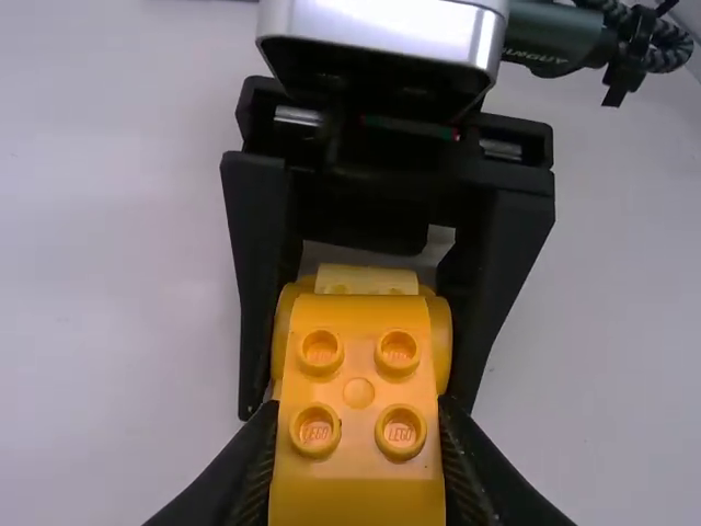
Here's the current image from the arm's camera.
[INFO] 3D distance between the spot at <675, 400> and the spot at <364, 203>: 13.9cm
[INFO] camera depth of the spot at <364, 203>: 15.7cm
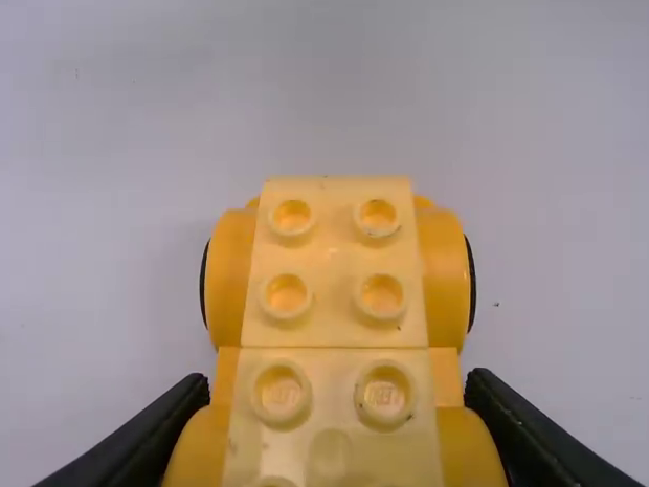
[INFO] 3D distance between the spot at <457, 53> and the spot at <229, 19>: 10.4cm
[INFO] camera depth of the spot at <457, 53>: 16.9cm
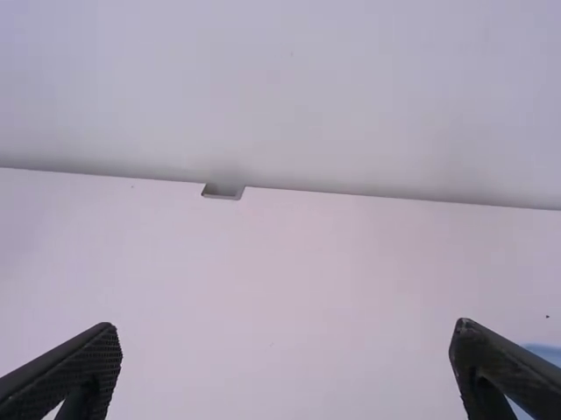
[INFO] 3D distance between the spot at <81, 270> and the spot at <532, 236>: 58.1cm
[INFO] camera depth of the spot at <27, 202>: 55.3cm
